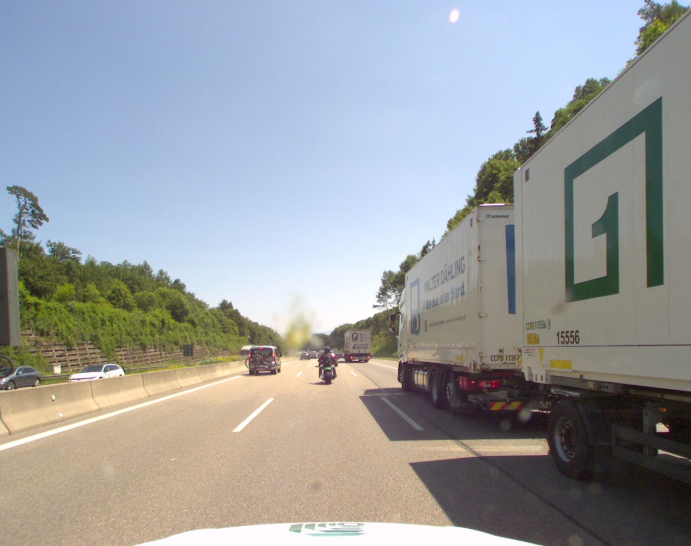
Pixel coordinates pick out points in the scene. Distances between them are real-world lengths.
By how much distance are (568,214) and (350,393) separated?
37.7 feet

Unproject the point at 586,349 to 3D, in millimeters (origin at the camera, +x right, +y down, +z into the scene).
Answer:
(2512, 812, 4957)

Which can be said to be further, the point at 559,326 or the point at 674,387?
the point at 559,326

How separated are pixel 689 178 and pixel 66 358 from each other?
57.9m

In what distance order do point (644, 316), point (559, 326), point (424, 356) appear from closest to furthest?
point (644, 316), point (559, 326), point (424, 356)

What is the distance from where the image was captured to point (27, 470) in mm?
5570

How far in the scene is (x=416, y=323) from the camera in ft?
45.5

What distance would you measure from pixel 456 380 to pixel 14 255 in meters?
9.65

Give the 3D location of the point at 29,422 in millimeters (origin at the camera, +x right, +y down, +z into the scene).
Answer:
(-6332, 2944, 8624)

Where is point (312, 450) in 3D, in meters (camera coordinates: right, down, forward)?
(-0.51, 2.63, 6.64)

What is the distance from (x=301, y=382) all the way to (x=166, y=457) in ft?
49.6

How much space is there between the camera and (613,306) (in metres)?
4.57

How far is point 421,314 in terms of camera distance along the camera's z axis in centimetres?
1326

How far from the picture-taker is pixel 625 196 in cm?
455

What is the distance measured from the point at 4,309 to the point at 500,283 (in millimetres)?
9559

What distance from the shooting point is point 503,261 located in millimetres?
7840

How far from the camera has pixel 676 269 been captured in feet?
12.5

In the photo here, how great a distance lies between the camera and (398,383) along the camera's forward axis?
19702mm

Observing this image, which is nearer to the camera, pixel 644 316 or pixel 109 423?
pixel 644 316

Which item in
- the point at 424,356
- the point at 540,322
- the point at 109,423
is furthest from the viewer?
the point at 424,356

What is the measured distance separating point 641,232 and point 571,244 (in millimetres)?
1129

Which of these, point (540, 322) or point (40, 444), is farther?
point (40, 444)

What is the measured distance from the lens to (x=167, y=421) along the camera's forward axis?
9.58 metres
